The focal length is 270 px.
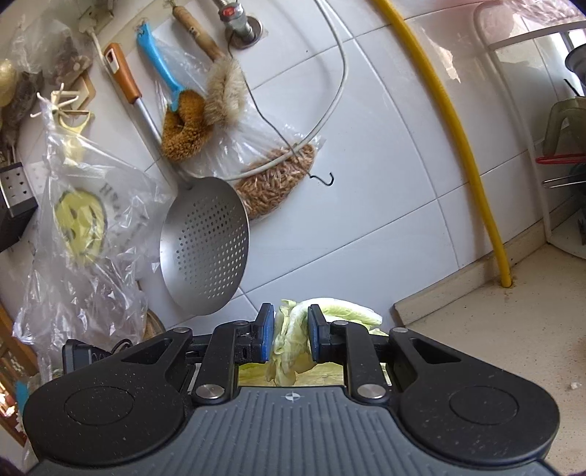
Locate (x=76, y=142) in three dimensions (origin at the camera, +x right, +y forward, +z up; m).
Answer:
(-0.277, 0.246, 0.132)

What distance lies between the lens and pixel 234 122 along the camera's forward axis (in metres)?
0.285

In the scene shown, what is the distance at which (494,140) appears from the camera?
0.983ft

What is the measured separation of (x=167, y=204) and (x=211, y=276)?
12.6cm

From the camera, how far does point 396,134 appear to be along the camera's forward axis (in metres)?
0.318

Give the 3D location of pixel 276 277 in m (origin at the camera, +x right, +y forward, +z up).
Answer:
(-0.027, 0.413, -0.046)

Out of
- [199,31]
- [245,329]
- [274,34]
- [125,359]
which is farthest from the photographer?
[274,34]

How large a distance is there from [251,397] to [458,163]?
391mm

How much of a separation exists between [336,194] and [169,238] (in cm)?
24.8

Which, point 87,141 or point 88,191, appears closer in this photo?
point 87,141

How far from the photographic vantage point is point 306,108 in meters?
0.310

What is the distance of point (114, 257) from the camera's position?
313 mm

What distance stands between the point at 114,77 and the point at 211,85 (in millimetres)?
205

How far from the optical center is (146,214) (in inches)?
13.54

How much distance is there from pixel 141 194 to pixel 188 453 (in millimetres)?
370

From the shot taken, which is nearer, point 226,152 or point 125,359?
point 125,359

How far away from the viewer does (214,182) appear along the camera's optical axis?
0.327 m

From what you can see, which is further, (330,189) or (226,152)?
(330,189)

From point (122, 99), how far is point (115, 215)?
0.594 feet

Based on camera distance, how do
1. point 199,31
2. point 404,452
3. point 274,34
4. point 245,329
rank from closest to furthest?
point 404,452, point 245,329, point 199,31, point 274,34

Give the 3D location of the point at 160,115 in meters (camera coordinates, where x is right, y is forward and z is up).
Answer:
(-0.185, 0.312, 0.181)

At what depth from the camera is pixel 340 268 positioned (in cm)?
39.9

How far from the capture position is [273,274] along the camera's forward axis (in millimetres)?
411
